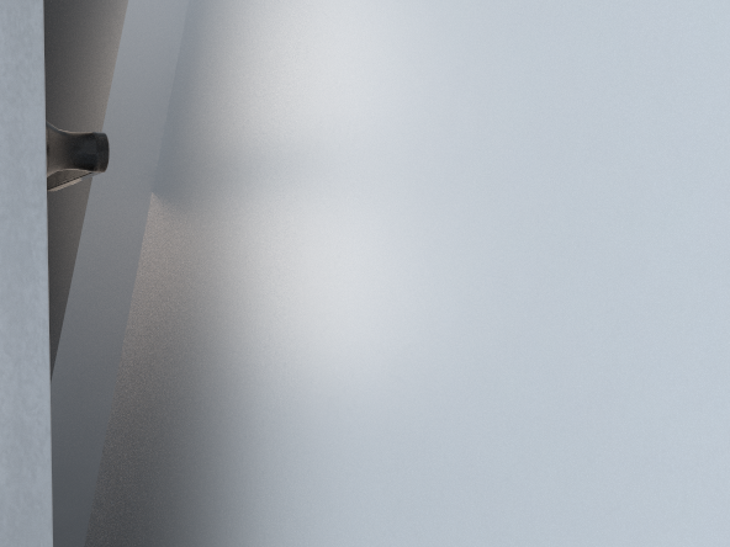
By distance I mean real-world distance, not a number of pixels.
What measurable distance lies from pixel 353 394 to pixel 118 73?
1.24 ft

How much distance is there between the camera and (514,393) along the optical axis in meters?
0.48

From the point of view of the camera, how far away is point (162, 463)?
36.5 inches

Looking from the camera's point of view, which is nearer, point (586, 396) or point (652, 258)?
point (652, 258)

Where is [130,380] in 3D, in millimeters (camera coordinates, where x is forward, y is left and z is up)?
(1008, 214, -98)

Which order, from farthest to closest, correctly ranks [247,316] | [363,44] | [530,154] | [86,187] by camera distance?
[86,187] > [247,316] > [363,44] > [530,154]

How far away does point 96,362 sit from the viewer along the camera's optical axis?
1.02m

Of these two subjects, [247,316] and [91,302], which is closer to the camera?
[247,316]

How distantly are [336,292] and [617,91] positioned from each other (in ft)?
0.85

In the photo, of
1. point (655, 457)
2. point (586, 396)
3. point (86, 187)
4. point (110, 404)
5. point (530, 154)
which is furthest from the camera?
point (110, 404)

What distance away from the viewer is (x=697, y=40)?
0.38 metres

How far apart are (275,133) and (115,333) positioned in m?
0.37

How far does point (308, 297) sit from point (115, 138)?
0.31m

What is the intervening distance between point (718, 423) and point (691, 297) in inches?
1.8

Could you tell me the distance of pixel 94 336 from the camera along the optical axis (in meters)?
1.00

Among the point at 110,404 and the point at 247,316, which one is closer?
the point at 247,316

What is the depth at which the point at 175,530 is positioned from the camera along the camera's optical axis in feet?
2.95

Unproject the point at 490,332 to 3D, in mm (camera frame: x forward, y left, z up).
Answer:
(500, -58, -27)

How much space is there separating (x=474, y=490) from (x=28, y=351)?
0.30 metres

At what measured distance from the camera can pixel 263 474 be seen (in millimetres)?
736

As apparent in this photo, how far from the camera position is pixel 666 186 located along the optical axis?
40cm

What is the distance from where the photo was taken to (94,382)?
3.39 feet

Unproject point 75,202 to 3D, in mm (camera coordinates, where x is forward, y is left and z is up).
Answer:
(943, 244, 60)
